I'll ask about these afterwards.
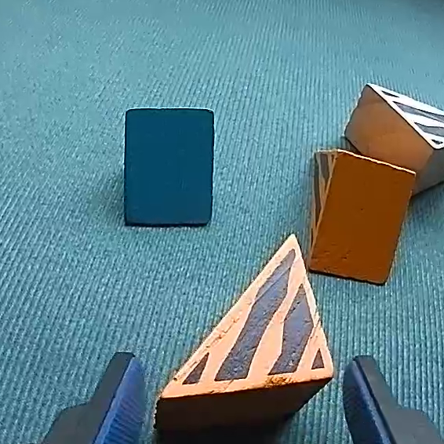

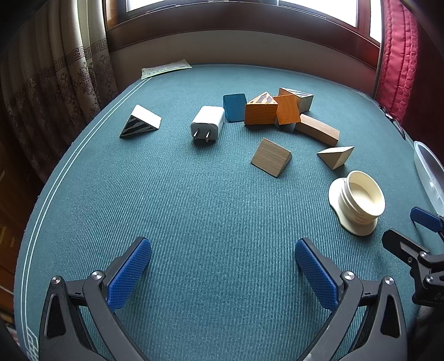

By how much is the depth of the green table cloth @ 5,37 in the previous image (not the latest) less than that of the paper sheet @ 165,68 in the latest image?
18.4 cm
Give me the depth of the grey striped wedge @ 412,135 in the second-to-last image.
17.5 cm
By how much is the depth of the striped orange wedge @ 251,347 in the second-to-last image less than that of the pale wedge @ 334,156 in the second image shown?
4.2 cm
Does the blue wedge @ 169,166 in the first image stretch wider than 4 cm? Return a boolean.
false
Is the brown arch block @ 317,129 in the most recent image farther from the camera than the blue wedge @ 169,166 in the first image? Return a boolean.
true
